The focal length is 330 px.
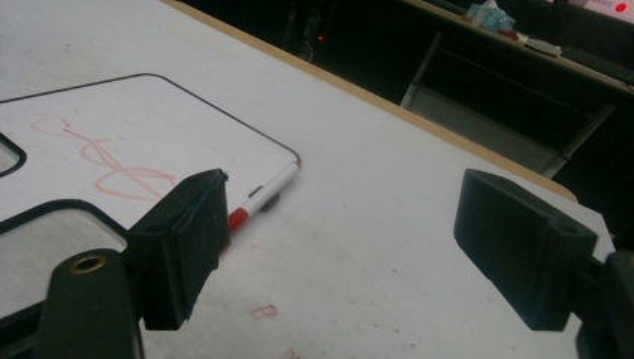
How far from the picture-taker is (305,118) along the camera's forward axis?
1.235 feet

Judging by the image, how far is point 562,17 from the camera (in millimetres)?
1397

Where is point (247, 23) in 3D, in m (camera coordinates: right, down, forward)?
(-0.322, -0.728, 1.512)

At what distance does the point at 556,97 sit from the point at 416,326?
5.282 ft

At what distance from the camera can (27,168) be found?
20.9cm

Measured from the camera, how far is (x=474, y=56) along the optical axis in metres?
1.495

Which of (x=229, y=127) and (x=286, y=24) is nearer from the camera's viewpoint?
(x=229, y=127)

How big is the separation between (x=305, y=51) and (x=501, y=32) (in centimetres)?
116.6

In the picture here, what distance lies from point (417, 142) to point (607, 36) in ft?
5.059

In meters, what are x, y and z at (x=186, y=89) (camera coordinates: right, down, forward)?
(-0.142, -0.099, 0.354)

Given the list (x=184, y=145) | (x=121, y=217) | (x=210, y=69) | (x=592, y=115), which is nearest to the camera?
(x=121, y=217)

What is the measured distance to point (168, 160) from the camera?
252mm

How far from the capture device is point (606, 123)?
4.501 feet

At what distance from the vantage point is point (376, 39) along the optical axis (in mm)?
1776

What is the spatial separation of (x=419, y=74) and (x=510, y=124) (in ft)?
1.618

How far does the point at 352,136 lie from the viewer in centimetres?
37.6

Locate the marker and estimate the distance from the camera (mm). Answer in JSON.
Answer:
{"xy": [262, 196], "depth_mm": 243}

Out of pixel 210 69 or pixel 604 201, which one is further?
pixel 604 201

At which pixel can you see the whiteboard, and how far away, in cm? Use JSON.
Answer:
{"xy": [112, 141], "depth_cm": 25.1}
